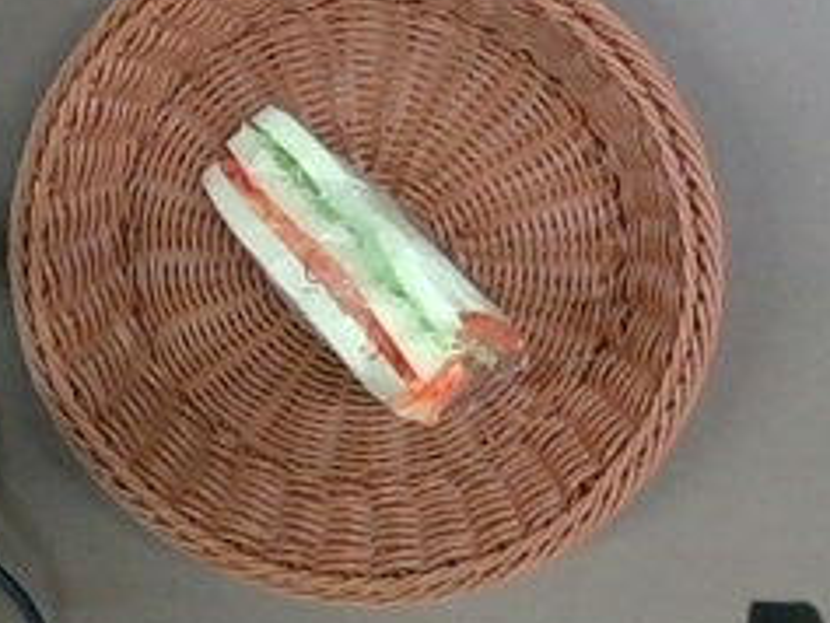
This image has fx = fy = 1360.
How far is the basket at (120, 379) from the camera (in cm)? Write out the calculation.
Real size ~ 29.0 cm
Edge pixels: (8, 259), (719, 259)
Size in the image = 719 - 8 = 711 px
Depth = focal length * real size / size in the image = 1360 * 29.0 / 711 = 55.5 cm
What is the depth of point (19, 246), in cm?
55.7
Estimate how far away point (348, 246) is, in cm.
51.8
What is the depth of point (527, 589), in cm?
64.0
